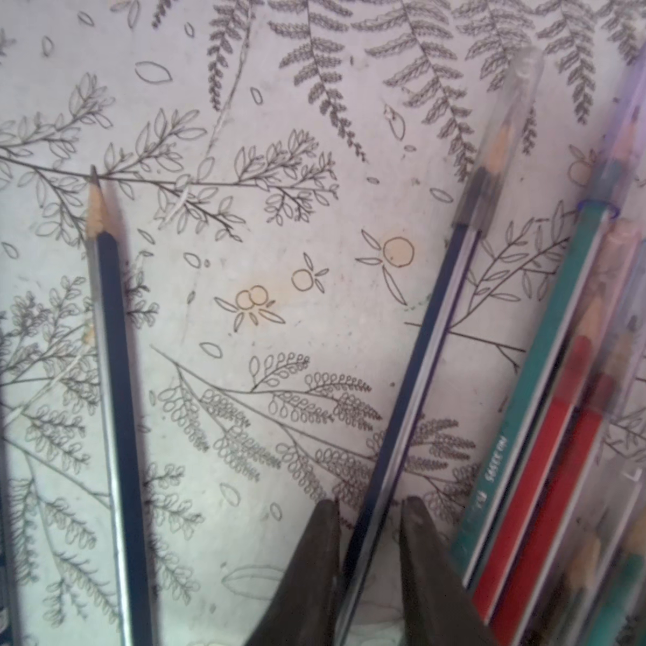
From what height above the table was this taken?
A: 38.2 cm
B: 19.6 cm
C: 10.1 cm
C: 10.1 cm
